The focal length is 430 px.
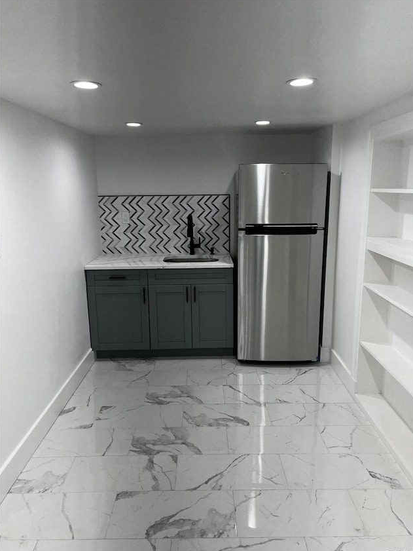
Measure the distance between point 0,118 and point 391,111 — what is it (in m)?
2.27

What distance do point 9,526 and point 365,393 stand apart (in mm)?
2480

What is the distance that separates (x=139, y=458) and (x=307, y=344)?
1887 millimetres

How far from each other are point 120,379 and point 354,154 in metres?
2.65

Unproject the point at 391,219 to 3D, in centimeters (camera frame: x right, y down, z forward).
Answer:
(129, -39, 304)

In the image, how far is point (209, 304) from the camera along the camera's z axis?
4.02 meters

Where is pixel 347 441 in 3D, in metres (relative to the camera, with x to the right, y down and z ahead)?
(0.90, 1.06, 2.76)

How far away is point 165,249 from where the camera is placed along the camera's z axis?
4587mm

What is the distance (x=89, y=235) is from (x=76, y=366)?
1250 mm

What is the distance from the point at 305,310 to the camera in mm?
3813

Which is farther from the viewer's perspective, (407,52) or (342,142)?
(342,142)

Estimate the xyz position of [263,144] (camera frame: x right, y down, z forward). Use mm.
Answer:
(573, -1319, 4373)

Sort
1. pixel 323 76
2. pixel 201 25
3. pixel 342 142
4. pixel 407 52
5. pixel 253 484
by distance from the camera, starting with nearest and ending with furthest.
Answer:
pixel 201 25 < pixel 407 52 < pixel 323 76 < pixel 253 484 < pixel 342 142

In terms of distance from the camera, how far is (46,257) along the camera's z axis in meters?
2.97

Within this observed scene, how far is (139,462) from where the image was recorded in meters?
2.58

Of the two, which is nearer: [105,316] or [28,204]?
[28,204]

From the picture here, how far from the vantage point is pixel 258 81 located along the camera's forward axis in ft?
6.87

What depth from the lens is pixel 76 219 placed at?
12.2 ft

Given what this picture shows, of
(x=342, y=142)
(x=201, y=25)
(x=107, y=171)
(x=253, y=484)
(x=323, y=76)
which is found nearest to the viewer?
(x=201, y=25)

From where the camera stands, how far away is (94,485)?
2393mm

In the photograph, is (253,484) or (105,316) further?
(105,316)

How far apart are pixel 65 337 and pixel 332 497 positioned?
7.10ft

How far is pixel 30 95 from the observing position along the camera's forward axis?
2316 mm
